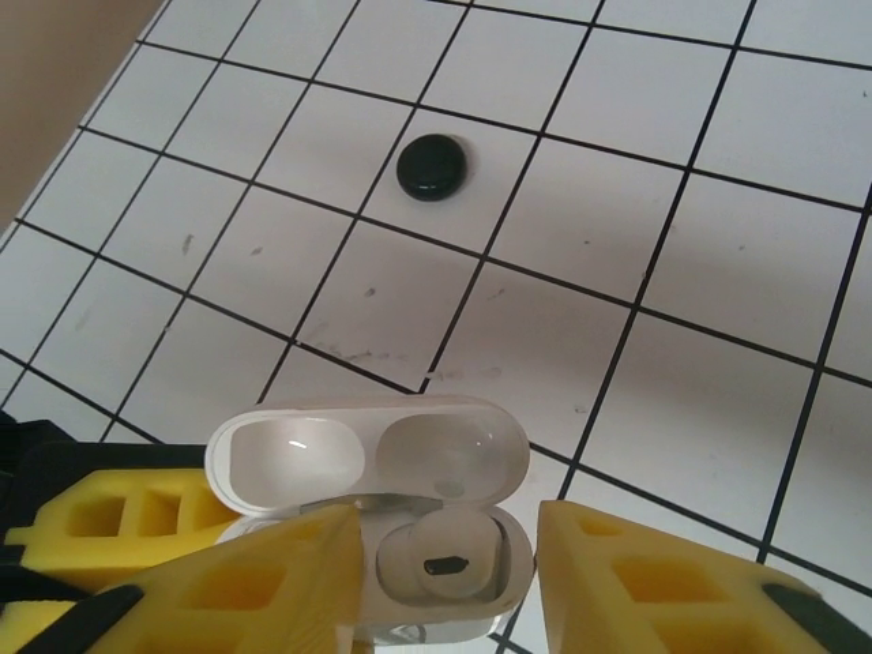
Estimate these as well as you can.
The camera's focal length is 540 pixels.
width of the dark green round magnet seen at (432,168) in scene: 5 centimetres
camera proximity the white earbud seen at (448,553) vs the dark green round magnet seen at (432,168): the white earbud
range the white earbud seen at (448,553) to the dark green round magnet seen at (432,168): 31 centimetres
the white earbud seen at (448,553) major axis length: 2 centimetres
